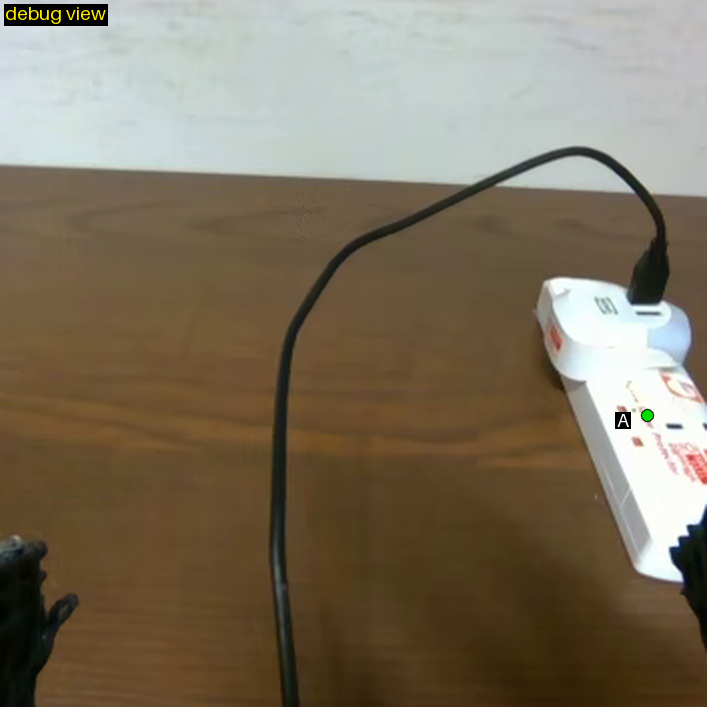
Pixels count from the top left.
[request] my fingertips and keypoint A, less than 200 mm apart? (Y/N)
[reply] N.
